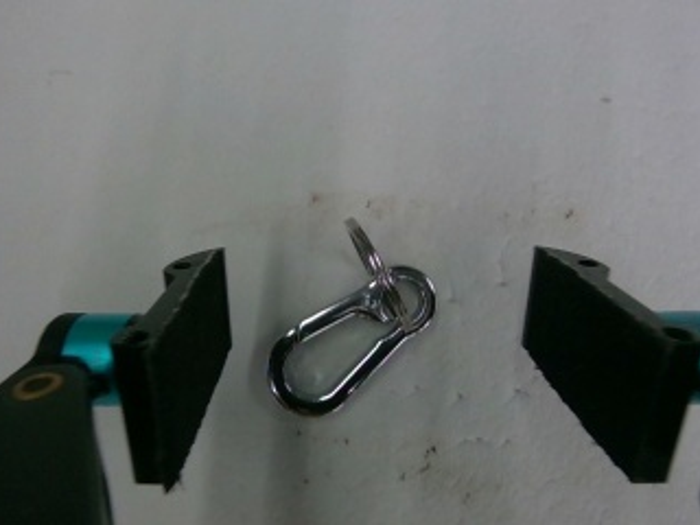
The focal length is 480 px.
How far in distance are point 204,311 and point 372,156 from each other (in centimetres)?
7.3

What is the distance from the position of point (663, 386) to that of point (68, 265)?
0.135 meters

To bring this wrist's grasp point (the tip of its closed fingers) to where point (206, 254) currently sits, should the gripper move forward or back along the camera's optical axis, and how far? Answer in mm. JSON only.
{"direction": "back", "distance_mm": 19}

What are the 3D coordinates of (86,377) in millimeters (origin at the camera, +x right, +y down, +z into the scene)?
(-35, 15, 62)

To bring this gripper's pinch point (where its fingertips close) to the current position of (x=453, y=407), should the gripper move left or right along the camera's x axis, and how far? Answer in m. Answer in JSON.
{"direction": "right", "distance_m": 0.023}

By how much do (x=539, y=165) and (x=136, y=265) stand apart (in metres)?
0.116

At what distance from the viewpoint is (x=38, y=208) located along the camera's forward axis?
0.129 meters

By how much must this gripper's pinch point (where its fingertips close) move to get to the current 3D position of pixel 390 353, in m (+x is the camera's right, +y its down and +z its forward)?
(0.007, 0.017, 0.012)

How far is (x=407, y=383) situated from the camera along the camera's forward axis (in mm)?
124

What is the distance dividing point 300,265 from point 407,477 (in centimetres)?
6.1

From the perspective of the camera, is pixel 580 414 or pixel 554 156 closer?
pixel 580 414

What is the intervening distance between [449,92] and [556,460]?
0.104 meters

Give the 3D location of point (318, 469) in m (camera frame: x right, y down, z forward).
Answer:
(-0.008, 0.052, 0.120)

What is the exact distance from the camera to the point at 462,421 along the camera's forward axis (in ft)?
0.404

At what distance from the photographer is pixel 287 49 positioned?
14.1 cm

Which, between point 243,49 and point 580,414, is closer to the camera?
point 580,414

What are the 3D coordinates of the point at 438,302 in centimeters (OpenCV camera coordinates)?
(2.4, 1.1, 12.9)

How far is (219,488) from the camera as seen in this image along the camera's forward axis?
0.118m

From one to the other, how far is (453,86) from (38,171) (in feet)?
0.402

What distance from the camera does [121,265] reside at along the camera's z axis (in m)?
0.127

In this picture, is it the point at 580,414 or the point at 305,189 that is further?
the point at 305,189

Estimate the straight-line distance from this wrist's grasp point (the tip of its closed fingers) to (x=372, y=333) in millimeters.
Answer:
18

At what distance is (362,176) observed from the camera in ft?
0.441

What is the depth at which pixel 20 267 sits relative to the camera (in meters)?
0.126

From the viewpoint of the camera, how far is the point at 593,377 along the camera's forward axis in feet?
0.267
